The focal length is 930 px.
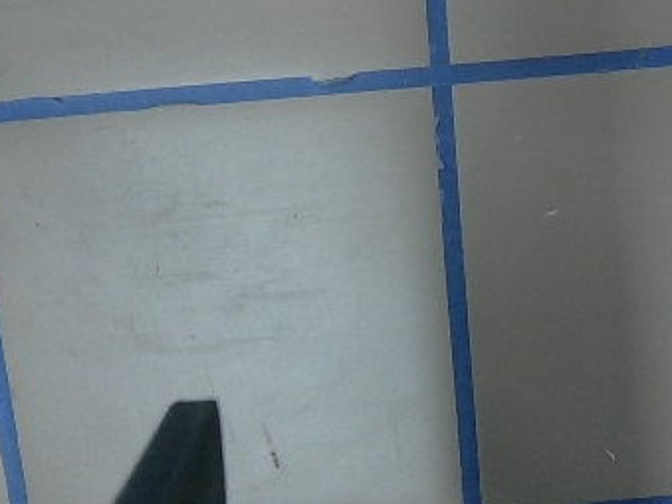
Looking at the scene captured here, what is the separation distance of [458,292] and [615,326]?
83 mm

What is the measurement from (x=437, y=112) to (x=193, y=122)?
0.120m

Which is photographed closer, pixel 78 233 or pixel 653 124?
pixel 653 124

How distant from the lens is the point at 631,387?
0.477m

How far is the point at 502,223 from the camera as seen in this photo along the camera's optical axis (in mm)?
463

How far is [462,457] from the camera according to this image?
494 mm

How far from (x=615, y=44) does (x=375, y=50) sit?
0.118 metres

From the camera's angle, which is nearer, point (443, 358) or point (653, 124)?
point (653, 124)

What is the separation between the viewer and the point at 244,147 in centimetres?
46.5

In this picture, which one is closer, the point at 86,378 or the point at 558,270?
the point at 558,270

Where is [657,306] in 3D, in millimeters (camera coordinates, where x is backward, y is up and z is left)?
(-466, -28, -165)

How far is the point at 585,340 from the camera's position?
47.3cm

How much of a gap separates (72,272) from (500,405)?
23.0cm

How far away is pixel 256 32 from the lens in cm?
45.2

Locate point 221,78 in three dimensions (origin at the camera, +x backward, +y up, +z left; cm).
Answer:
(-45.8, 8.5, 5.6)

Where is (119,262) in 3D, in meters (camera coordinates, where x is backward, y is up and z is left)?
(-0.484, -0.005, 0.108)

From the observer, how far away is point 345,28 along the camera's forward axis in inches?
17.61

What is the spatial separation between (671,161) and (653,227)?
0.113ft

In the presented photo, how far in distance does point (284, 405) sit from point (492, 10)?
0.749 ft

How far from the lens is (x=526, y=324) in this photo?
1.555 feet

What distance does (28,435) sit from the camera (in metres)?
0.510
